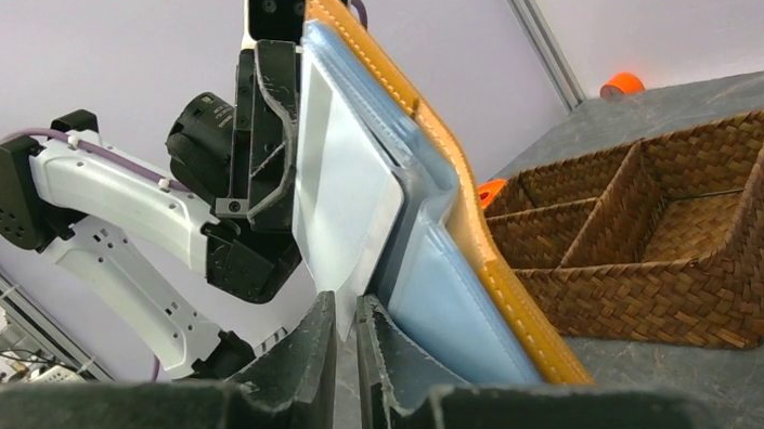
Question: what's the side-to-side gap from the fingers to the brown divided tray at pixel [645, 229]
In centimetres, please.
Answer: Right by 28.1 centimetres.

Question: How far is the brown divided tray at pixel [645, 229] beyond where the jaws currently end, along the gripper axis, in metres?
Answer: ~0.210 metres.

